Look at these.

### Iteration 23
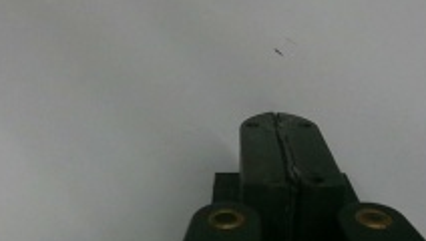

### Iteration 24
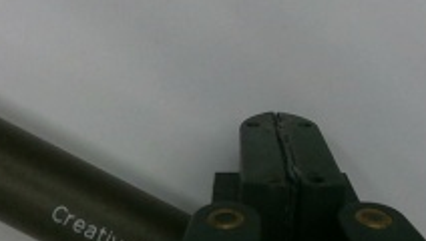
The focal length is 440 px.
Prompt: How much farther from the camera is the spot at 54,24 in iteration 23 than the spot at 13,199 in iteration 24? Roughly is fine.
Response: 48 millimeters


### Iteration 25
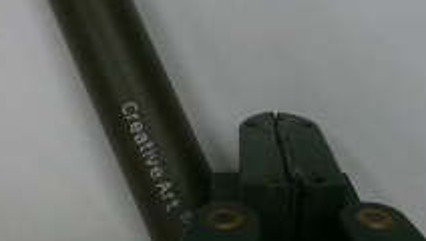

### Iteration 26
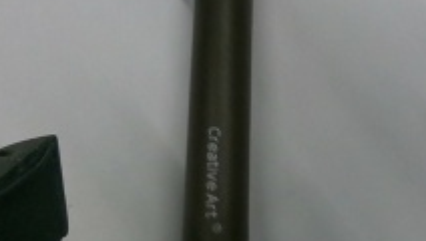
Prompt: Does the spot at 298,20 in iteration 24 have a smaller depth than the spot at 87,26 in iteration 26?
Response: yes

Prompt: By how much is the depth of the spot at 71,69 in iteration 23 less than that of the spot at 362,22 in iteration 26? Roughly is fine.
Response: 28 millimeters

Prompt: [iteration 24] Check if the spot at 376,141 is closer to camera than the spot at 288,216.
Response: no

